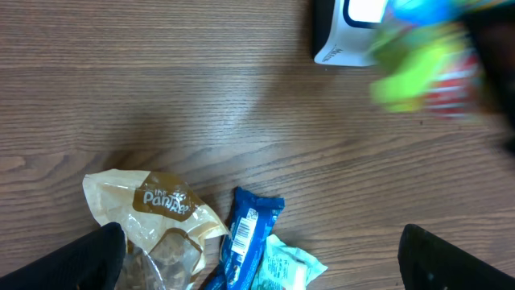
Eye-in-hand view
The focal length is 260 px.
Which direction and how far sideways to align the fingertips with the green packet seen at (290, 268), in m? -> right by 0.035 m
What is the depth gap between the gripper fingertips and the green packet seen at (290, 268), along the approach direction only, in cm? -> around 12.5 cm
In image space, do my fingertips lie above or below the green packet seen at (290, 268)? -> above
